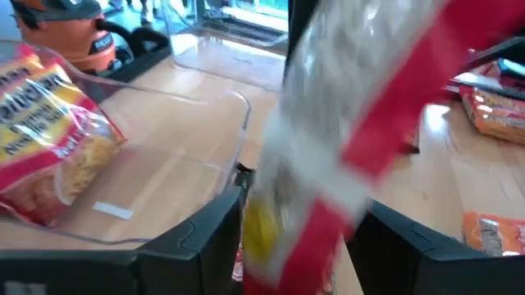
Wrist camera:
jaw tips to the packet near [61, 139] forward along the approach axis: 5 in.
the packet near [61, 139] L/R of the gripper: Left.
